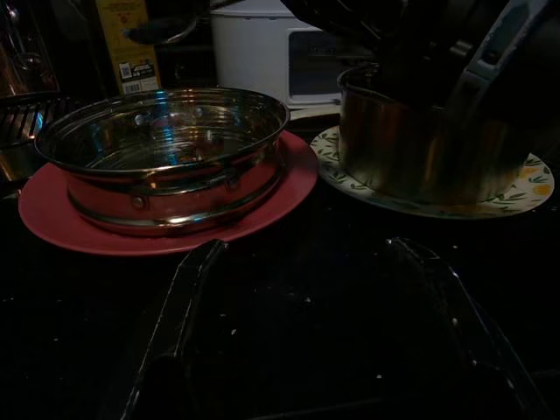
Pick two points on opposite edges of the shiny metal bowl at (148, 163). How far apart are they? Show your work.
True size ≈ 13.3 cm
Opposite edges: (64, 170), (280, 154)
Apparent size = √((280 − 64)² + (170 − 154)²) = 217 px
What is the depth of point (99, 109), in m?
0.280
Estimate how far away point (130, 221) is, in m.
0.207
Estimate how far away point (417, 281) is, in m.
0.089
